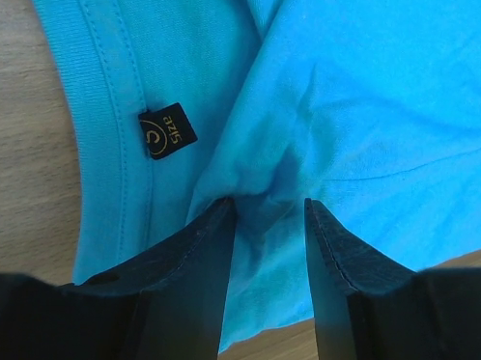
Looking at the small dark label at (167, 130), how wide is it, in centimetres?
1.5cm

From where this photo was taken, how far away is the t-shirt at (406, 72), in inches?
6.1in

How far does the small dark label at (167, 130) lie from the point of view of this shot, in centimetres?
12.2cm

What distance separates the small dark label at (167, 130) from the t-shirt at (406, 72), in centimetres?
9.8cm

